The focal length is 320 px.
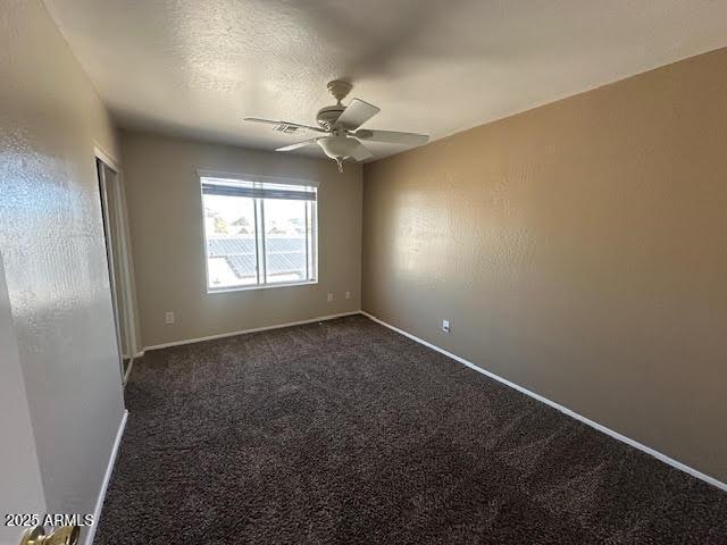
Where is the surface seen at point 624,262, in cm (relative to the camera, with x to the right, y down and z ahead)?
(171, -6, 209)

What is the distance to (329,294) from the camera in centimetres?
472

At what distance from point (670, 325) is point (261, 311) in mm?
3928

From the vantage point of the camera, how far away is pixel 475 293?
124 inches

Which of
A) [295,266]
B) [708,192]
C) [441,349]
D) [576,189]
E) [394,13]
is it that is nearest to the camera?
[394,13]

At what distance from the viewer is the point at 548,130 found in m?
2.44

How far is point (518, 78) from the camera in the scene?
80.4 inches

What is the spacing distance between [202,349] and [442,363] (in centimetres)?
265

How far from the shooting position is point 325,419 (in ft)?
7.74

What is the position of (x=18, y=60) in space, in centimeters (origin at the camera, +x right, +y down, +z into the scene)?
(-119, -73, 110)

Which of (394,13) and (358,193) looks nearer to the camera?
(394,13)

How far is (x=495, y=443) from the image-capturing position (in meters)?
2.12

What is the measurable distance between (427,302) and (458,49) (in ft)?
8.46

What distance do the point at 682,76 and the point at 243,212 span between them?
3944 millimetres

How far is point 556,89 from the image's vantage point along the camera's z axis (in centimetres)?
219

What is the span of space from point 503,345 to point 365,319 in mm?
2205

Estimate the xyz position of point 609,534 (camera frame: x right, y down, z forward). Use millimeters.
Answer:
(1165, 1240, 1505)

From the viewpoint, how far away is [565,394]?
2.47m

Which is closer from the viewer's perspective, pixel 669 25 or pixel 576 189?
pixel 669 25

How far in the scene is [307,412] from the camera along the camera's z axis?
245 cm

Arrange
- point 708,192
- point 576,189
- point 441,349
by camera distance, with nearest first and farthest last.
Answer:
1. point 708,192
2. point 576,189
3. point 441,349

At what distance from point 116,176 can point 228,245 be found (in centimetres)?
128

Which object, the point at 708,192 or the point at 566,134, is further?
the point at 566,134
